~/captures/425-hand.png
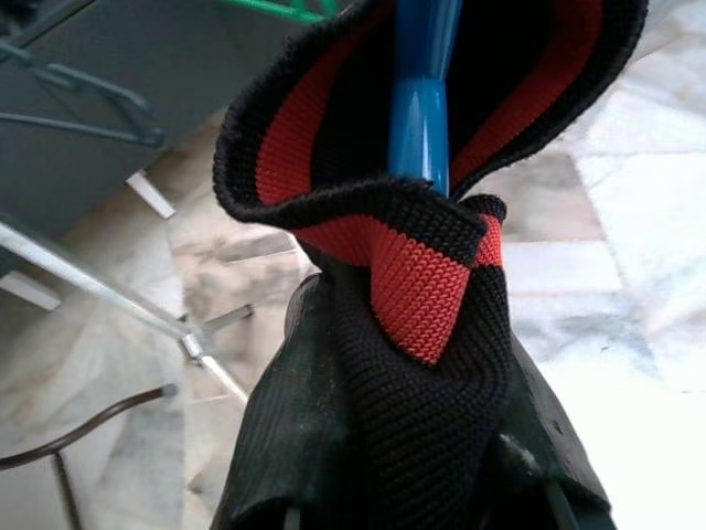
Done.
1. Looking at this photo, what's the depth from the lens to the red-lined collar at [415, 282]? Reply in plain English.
Close to 5.6 cm.
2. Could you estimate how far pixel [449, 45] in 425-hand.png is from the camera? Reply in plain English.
That's 6.7 cm.
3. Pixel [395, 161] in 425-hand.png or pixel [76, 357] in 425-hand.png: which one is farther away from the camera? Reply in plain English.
I'd go with pixel [76, 357] in 425-hand.png.
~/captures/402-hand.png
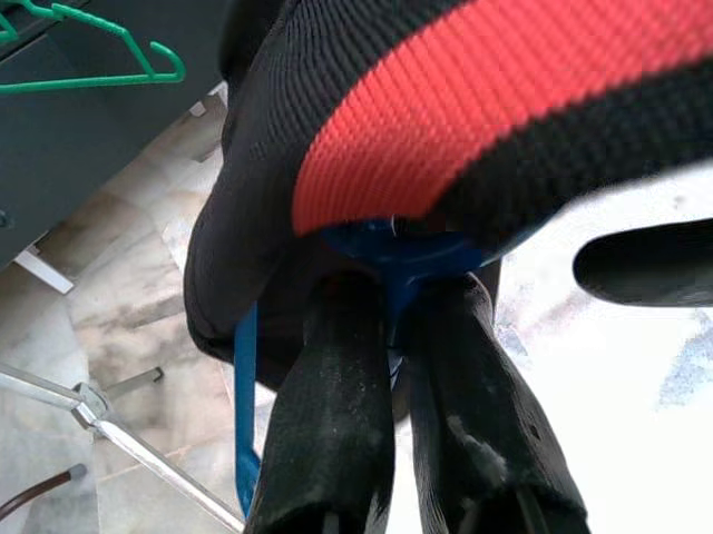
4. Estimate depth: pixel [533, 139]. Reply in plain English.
Approximately 5.6 cm.
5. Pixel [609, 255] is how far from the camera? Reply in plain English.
Depth: 12.5 cm.
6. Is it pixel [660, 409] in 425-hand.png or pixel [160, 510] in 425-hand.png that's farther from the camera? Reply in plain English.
Pixel [160, 510] in 425-hand.png is the farther one.
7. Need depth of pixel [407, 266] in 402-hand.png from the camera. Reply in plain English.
I'd say 8.2 cm.
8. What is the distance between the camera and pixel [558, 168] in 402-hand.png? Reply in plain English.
The camera is 5.6 cm from pixel [558, 168] in 402-hand.png.
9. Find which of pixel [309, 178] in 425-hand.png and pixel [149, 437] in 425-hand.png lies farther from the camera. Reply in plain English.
I think pixel [149, 437] in 425-hand.png.
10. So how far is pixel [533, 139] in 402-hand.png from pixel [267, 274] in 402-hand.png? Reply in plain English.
Roughly 5.3 cm.
